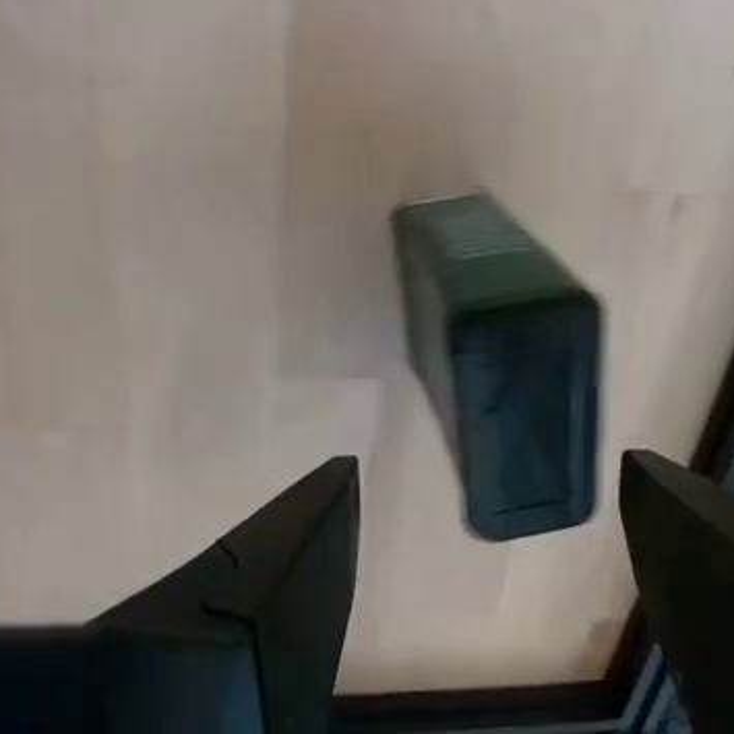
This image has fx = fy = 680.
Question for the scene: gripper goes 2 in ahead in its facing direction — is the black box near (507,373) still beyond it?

no

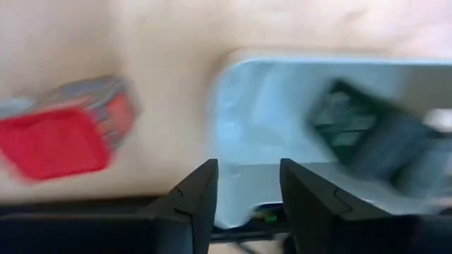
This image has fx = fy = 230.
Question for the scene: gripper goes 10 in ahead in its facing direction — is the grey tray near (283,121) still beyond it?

no

